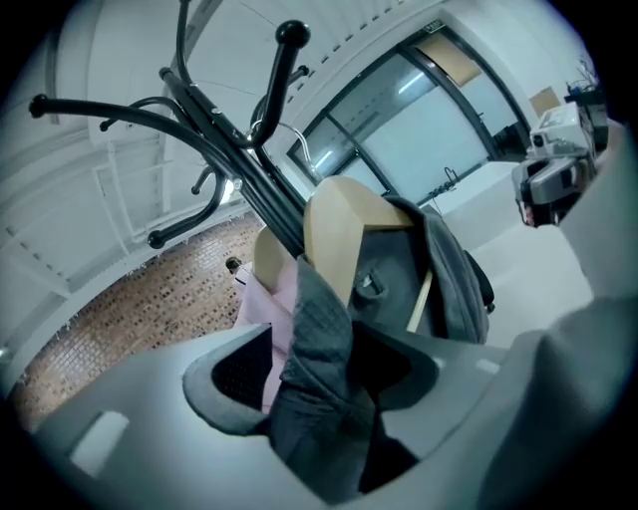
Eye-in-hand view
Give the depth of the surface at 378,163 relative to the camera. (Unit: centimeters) 201.6 centimeters
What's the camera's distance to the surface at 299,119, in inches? 71.8 inches
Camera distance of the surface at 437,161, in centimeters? 161.1 centimeters
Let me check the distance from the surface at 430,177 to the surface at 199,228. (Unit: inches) 145.4 inches
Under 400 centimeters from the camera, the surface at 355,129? yes
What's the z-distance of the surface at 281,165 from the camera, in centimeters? 232.5 centimeters
